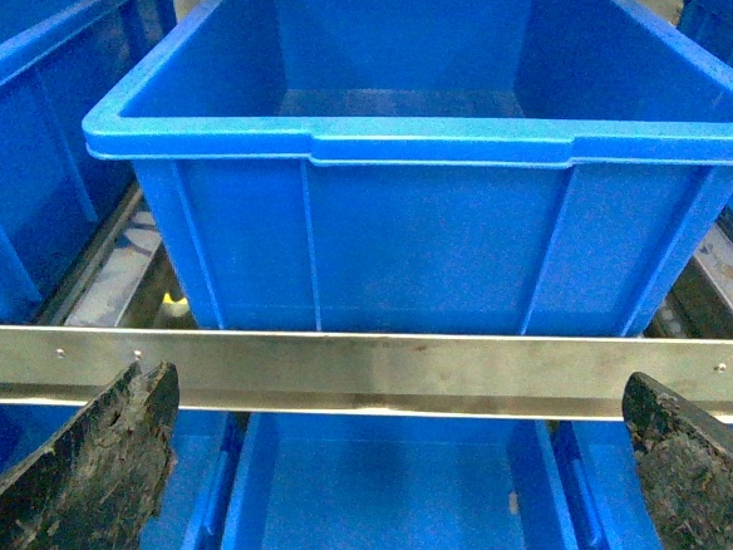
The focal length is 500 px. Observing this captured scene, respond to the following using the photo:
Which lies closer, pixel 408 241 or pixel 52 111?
pixel 408 241

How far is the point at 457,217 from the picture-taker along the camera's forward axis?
0.877 feet

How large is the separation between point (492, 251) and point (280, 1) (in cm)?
47.8

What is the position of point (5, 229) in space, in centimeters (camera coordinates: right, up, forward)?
(-24.7, 3.1, 33.6)

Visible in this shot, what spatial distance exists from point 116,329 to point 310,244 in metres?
0.131

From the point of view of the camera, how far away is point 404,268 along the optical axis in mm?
297

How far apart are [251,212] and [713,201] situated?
0.242m

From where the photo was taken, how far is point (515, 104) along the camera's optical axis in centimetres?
63.7

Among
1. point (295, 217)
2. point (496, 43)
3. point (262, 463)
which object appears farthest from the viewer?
point (262, 463)

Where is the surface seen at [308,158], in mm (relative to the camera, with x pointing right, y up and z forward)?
(-28, 56, 239)

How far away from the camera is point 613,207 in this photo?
0.263 meters

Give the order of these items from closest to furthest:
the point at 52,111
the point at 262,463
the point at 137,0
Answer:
the point at 52,111, the point at 137,0, the point at 262,463

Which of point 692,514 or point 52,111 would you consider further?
point 52,111

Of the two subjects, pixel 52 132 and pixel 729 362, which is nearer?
pixel 729 362

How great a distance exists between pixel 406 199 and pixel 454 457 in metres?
0.693

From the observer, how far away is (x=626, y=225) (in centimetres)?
27.2

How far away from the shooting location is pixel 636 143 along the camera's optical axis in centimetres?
22.6

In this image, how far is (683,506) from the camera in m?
0.082

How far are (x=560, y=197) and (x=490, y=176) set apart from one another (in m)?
0.040

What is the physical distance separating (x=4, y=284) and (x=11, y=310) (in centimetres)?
2.1

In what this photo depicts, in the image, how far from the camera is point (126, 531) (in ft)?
0.270

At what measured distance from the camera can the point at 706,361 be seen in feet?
1.007

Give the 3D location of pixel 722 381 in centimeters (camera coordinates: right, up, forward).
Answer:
(22.9, -6.8, 32.1)
